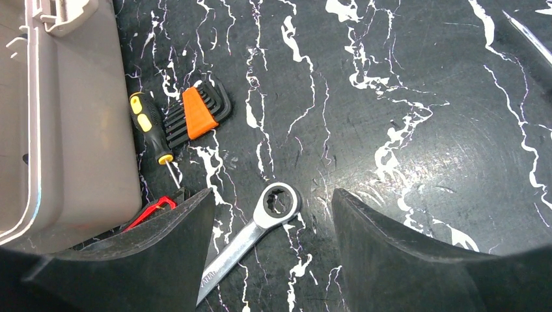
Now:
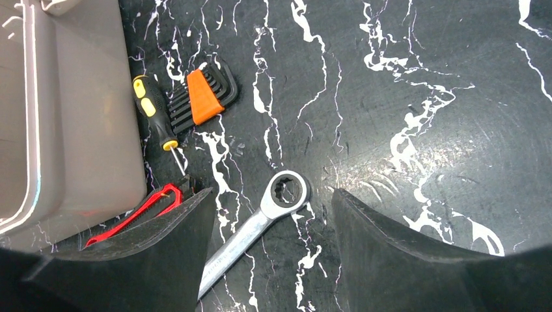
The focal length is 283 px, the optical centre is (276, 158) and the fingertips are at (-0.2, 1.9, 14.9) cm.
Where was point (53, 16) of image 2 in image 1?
[55, 37]
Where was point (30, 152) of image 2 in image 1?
[31, 164]
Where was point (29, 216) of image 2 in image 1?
[28, 228]
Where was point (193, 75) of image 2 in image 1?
[188, 92]
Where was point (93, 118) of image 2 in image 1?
[91, 133]
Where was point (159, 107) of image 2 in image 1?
[155, 123]
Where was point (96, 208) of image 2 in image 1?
[92, 221]
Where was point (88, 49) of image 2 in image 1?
[87, 67]
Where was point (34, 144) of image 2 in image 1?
[36, 156]
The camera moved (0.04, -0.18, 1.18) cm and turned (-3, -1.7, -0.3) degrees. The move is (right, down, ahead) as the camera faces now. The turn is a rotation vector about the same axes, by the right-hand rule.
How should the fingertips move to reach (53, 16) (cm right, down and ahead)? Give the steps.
Same point in image 1: (55, 37)
Lens distortion: small
Without the rotation = (55, 37) rotated by (3, 1.7, 0.3) degrees = (64, 21)
Shift in x = 64 − 53 = 11 px
Pixels from centre = 64 − 276 = -212 px
Depth = (focal length × move right − pixels from centre × move ahead) / shift = (283 × 0.04 − (-212) × 1.18) / 11 = (11.32 − (-250.16)) / 11 = 261.48 / 11 = 23.8 cm
Right of the camera ≈ -19.1 cm
Down from the camera ≈ -12.2 cm
Offset = (right, down, depth) − fingertips = (-19.1, -12.2, 23.8) − (-0.2, 1.9, 14.9) = (-18.9, -14.1, 8.9) cm
If I closed now, would that point be between the fingertips? no
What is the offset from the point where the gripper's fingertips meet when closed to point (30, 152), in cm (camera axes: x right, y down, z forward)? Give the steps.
Same point in image 1: (31, 164)
Lens distortion: small
Without the rotation = (31, 164) rotated by (3, 1.7, 0.3) degrees = (45, 148)
Shift in x = 45 − 30 = 15 px
Pixels from centre = 45 − 276 = -231 px
Depth = (focal length × move right − pixels from centre × move ahead) / shift = (283 × 0.04 − (-231) × 1.18) / 15 = (11.32 − (-272.58)) / 15 = 283.9 / 15 = 18.9 cm
Right of the camera ≈ -16.7 cm
Down from the camera ≈ -0.4 cm
Offset = (right, down, depth) − fingertips = (-16.7, -0.4, 18.9) − (-0.2, 1.9, 14.9) = (-16.5, -2.3, 4.0) cm
If I closed now, would that point be between the fingertips? no
